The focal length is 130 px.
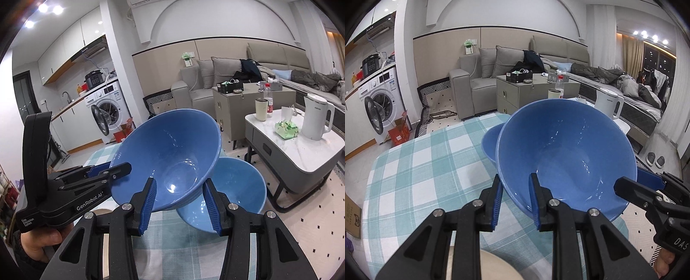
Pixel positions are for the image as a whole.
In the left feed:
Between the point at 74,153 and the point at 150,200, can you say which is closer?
the point at 150,200

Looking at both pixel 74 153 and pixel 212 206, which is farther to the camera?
pixel 74 153

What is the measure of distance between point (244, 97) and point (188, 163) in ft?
2.734

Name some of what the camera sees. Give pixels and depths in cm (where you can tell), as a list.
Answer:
- white coffee table (280, 146): 47.8 cm
- large dark blue bowl (172, 150): 22.6 cm
- lighter blue bowl (237, 189): 25.2 cm
- kettle (317, 122)

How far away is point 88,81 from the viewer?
1.417m

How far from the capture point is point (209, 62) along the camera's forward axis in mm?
1532

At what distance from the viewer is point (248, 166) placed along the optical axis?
23.5cm

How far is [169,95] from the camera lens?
2.086 meters

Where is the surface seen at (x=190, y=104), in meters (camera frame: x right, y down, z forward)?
(0.131, -0.508, 1.441)

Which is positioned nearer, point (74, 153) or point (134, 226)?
point (134, 226)

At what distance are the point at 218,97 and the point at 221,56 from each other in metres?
1.321

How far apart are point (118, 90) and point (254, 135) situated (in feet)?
5.314

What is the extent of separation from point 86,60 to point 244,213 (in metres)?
2.835

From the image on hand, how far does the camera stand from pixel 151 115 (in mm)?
2217

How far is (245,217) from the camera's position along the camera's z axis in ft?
0.211

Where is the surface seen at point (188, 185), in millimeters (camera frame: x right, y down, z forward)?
(15, 53, 187)

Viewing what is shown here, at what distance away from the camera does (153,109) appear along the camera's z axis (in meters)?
2.219

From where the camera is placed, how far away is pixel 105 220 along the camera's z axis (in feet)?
0.214
